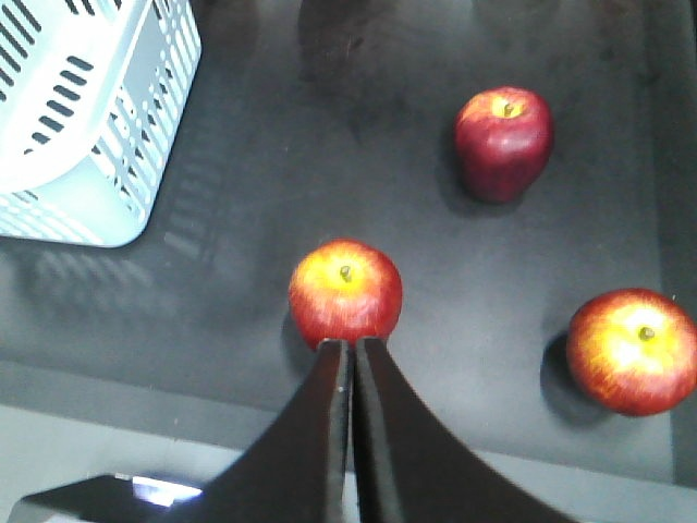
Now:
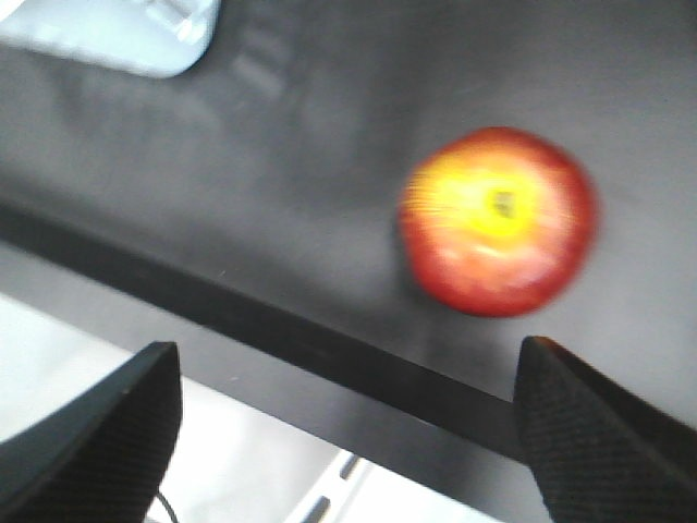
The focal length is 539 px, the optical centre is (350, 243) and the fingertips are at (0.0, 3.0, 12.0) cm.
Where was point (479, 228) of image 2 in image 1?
[333, 286]
